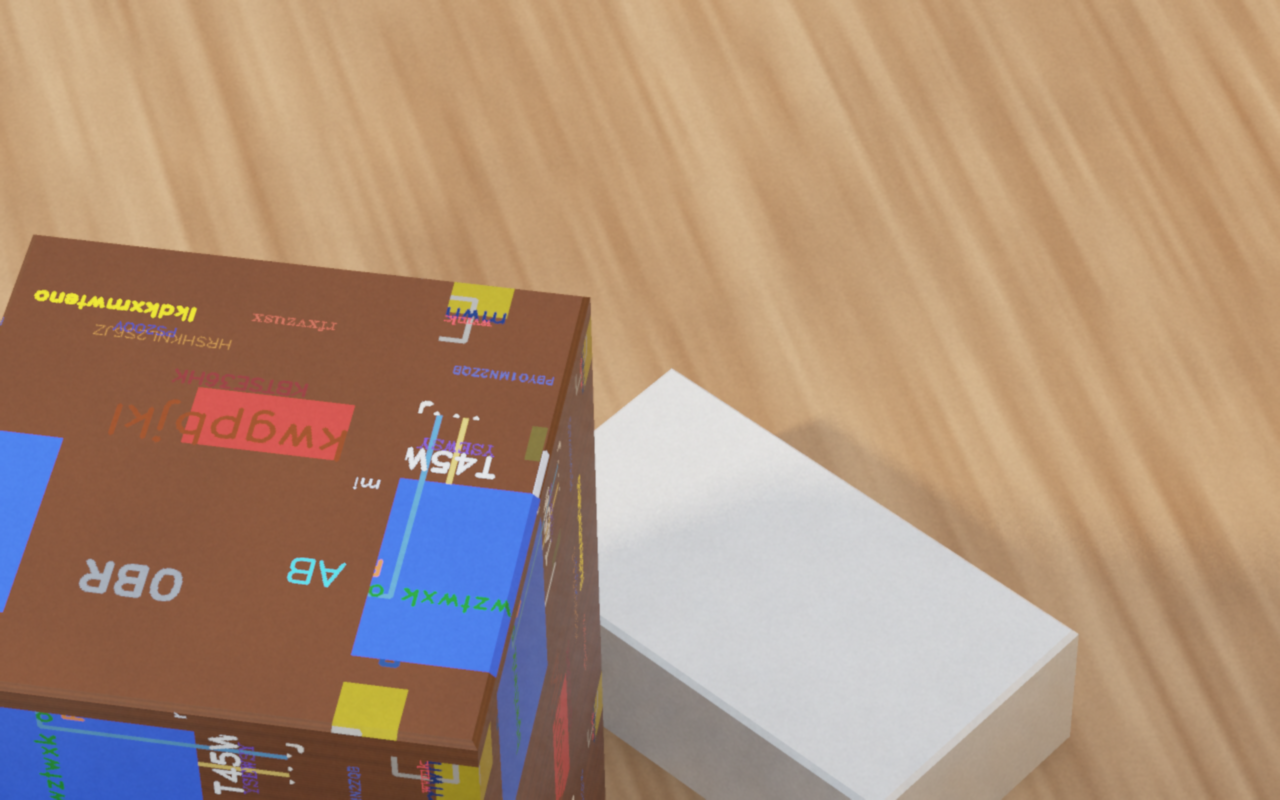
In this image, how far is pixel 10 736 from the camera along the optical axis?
1.732ft

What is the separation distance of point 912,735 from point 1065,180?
142 mm

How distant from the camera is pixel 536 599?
54.7 cm

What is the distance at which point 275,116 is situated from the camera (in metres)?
0.76

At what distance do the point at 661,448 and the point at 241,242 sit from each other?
0.327 ft

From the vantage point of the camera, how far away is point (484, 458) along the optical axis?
0.55m

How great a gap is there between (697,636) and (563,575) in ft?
0.29

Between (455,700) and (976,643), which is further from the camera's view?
(976,643)

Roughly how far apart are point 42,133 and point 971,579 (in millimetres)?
192

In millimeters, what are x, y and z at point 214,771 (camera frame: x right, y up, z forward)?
(-49, -43, 526)

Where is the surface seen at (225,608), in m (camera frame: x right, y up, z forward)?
(-0.048, -0.024, 0.529)

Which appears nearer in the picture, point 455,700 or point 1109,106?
point 455,700

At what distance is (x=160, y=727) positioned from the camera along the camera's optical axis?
52.2 centimetres

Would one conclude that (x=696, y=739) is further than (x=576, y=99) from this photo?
No

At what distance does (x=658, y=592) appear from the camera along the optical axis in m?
0.66

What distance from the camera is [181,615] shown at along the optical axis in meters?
0.53

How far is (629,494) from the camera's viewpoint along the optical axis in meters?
0.67
